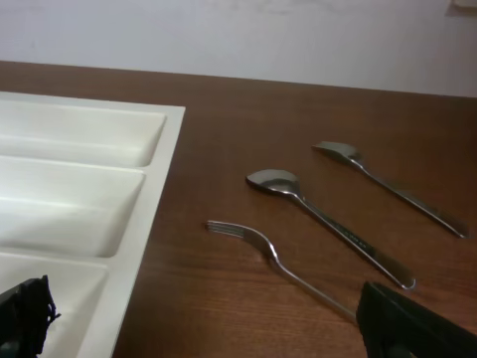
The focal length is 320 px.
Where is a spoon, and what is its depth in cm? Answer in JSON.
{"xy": [271, 180], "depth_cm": 35.6}
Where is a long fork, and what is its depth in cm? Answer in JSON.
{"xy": [251, 237], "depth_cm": 30.4}
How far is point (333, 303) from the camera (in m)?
0.26
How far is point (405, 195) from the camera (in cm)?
35.5
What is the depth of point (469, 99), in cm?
56.2
